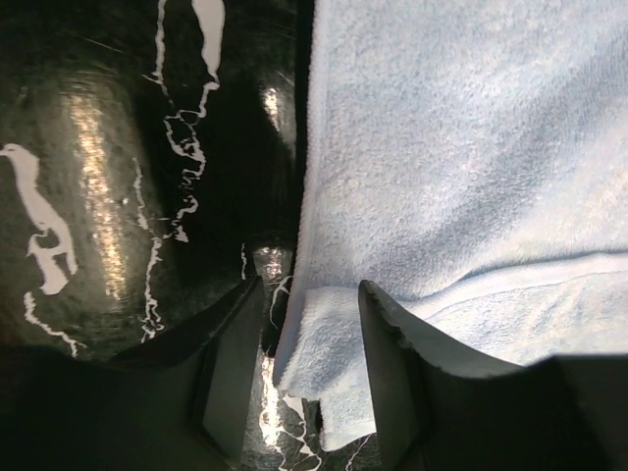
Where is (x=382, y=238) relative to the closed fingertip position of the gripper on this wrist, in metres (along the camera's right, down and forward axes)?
(0.029, -0.019, 0.006)

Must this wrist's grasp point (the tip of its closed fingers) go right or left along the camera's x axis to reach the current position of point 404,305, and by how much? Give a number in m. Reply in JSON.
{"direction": "right", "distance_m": 0.041}

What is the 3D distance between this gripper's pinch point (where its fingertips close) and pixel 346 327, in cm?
2.9

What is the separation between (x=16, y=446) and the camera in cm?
3.2

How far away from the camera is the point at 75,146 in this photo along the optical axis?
11.6 centimetres

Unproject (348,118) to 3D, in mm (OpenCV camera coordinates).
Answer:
(12, -43, 135)

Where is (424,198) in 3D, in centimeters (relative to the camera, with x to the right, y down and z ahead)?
(4.4, -1.6, 15.4)

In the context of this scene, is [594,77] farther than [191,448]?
Yes

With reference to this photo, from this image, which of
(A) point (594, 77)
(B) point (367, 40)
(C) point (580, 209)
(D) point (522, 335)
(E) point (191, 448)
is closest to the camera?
(E) point (191, 448)

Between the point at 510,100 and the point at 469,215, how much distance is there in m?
0.048

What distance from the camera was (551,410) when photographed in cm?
3.6

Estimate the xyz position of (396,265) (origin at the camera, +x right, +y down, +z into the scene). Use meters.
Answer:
(0.034, 0.011, 0.162)

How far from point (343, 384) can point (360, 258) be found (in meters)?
0.065

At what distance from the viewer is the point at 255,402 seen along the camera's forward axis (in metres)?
0.188

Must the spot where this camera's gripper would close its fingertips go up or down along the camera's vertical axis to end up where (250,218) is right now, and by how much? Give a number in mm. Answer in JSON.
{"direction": "up", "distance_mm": 27}

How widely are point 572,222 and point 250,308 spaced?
0.164m

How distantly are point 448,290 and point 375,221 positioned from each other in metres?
0.054

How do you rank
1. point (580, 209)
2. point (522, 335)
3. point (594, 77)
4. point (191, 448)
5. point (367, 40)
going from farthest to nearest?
1. point (522, 335)
2. point (580, 209)
3. point (594, 77)
4. point (367, 40)
5. point (191, 448)

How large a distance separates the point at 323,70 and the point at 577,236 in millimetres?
158

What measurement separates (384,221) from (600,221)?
126mm

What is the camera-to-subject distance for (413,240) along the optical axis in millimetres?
160

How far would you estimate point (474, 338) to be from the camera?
7.73 inches

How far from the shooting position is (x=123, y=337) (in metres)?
0.150

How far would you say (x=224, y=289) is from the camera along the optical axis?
15.5 centimetres

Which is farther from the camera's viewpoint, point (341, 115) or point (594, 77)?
point (594, 77)

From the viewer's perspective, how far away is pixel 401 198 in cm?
15.1
